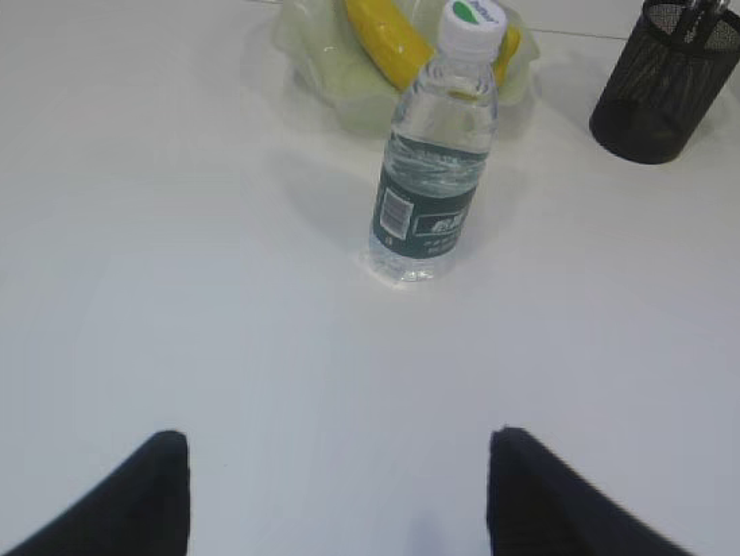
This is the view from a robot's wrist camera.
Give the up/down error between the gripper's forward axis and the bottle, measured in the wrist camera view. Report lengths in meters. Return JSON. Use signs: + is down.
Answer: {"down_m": -0.035}
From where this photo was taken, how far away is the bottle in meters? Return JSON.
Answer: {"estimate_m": 0.356}
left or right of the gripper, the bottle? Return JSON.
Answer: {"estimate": "right"}
